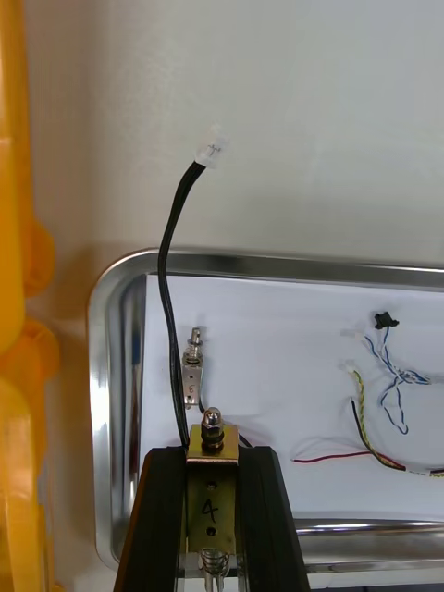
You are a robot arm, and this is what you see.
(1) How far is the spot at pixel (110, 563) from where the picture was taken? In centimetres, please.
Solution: 26.0
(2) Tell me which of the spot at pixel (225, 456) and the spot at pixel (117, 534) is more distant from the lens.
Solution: spot at pixel (117, 534)
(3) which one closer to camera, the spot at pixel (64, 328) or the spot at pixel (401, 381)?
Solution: spot at pixel (64, 328)
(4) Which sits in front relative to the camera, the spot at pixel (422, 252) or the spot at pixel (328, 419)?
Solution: spot at pixel (422, 252)
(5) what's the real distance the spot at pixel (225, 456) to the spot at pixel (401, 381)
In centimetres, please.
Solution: 21.3
